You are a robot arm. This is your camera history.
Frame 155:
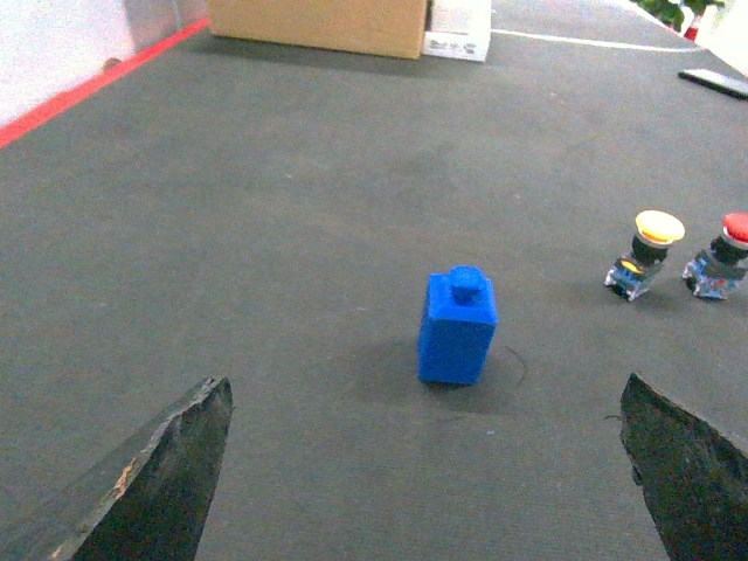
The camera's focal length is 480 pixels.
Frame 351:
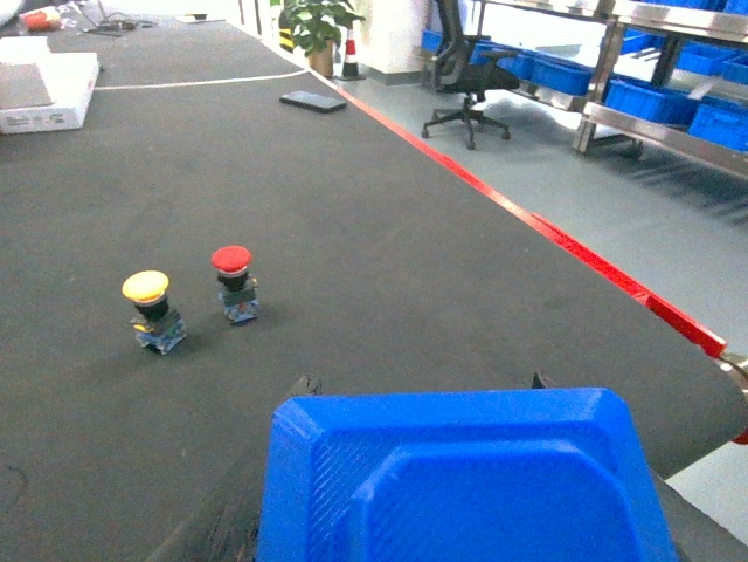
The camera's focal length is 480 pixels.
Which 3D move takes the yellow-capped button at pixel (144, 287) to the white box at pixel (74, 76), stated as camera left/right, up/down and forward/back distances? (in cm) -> left by 53.4 centimeters, up by 52.0 centimeters and forward by 70.9 centimeters
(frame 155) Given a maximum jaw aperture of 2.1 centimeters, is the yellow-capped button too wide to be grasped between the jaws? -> yep
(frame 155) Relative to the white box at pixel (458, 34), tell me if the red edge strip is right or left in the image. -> left
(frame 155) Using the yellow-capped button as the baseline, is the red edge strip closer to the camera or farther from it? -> farther
